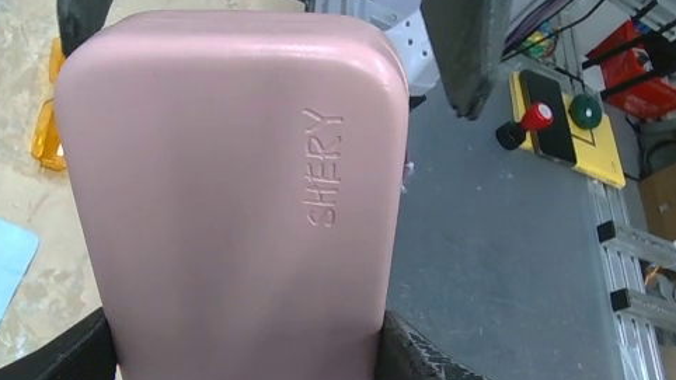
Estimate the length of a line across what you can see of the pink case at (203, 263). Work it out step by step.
Actual size ≈ 6.3 cm
Edge pixels: (91, 259), (388, 271)
Apparent size = √((388 − 91)² + (271 − 259)²) = 297 px
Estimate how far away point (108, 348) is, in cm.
12.6
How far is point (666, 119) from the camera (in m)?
2.745
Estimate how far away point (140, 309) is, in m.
0.123
